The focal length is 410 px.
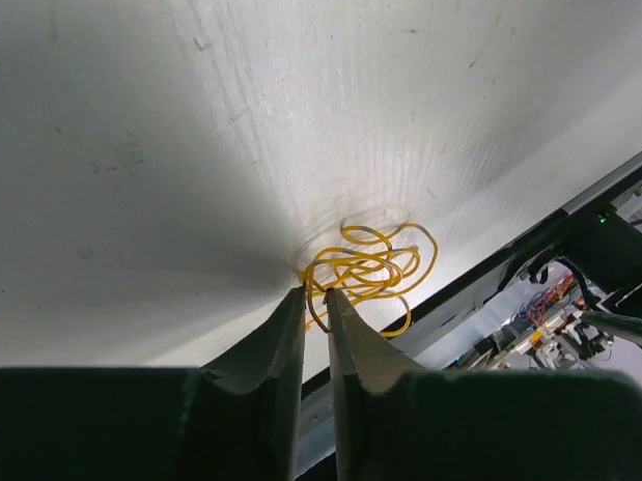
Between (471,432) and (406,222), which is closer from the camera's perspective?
(471,432)

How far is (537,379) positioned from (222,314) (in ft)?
0.38

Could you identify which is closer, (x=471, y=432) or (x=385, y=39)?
(x=471, y=432)

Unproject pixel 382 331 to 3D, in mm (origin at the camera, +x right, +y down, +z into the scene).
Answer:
(45, 66, 296)

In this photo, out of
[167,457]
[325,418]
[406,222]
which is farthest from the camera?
[325,418]

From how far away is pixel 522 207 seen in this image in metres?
0.26

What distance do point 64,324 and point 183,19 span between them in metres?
0.07

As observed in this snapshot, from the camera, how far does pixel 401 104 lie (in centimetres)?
10.6

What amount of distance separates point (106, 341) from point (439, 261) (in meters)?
0.18

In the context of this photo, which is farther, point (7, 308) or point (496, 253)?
point (496, 253)

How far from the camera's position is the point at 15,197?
65 mm

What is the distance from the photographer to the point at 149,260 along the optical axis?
9.5 centimetres

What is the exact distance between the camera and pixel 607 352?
343.1cm

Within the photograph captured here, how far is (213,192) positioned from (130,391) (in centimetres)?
6.4

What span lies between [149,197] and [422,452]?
0.07m

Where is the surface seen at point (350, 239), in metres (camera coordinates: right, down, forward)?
(0.011, 0.000, 0.148)

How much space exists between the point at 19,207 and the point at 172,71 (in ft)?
0.11

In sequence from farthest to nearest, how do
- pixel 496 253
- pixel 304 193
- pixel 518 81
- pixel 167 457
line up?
pixel 496 253
pixel 518 81
pixel 304 193
pixel 167 457

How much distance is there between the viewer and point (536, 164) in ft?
0.68

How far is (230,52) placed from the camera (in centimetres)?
6.9

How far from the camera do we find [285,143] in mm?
92

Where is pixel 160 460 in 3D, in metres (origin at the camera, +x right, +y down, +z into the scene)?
(-0.012, 0.016, 0.029)

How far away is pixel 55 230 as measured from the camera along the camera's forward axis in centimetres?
7.4
